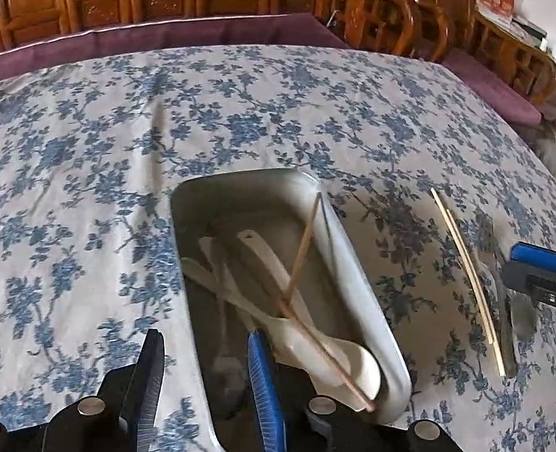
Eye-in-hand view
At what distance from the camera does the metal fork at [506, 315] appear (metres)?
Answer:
0.297
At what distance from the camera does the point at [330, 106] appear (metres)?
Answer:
0.479
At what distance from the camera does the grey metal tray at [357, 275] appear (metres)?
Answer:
0.236
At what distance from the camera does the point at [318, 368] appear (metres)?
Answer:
0.210
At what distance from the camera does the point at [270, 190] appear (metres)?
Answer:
0.292
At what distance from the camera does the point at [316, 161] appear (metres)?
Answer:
0.389
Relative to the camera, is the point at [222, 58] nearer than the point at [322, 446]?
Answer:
no
